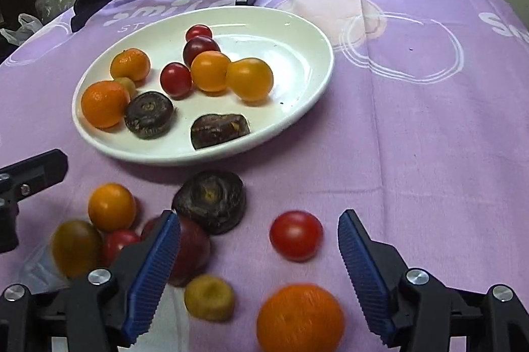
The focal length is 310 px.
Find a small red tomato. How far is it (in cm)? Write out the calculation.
Position in the image: (296, 233)
Edges: (269, 236), (322, 236)
Span in the image = 322 - 269 = 53 px
True span ≈ 3.0 cm
Depth = focal length * true span / span in the image = 310 * 3.0 / 53 = 17.5 cm
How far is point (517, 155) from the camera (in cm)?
19.5
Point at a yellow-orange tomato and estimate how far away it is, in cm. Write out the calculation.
Position in the image: (209, 66)
Edges: (206, 91), (212, 51)
Span in the image = sqrt((212 - 206)^2 + (91 - 51)^2) = 40 px
True span ≈ 3.7 cm
Depth = focal length * true span / span in the image = 310 * 3.7 / 40 = 28.7 cm
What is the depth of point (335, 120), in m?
0.254
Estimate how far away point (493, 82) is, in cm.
25.6
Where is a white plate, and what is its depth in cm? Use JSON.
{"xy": [299, 55], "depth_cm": 31.0}
